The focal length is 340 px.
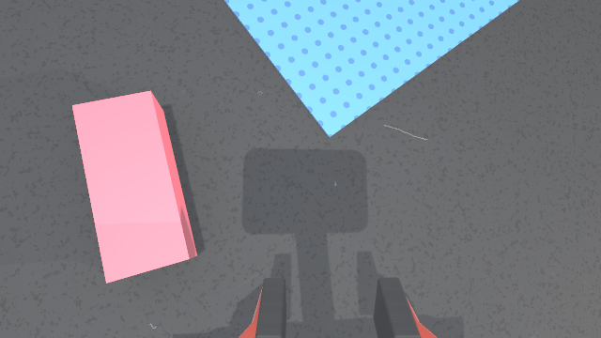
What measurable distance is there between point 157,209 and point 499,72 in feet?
0.693

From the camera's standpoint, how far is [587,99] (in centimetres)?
22.0

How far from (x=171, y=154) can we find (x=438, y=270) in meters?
0.149

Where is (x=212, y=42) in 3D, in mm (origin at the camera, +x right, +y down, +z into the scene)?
(-48, -69, 186)

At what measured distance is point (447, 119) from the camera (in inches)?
7.89

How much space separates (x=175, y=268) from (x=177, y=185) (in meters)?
0.040

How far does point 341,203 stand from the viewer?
0.591 feet

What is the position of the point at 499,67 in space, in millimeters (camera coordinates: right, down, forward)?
(124, -64, 214)

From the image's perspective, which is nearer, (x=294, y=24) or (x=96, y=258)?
(x=96, y=258)

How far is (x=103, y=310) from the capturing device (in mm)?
153

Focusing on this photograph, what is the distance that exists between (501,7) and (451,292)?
0.599 ft

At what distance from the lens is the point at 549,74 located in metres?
0.219

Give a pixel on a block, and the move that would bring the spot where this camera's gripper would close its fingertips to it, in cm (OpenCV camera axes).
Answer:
(132, 185), offset (-8.1, -4.1, 1.7)

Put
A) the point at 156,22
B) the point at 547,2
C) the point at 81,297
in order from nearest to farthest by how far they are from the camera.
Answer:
the point at 81,297
the point at 156,22
the point at 547,2

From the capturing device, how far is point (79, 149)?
0.164 metres

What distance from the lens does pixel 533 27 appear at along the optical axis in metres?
0.224

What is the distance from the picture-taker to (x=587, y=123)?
0.216 m

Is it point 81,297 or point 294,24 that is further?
point 294,24
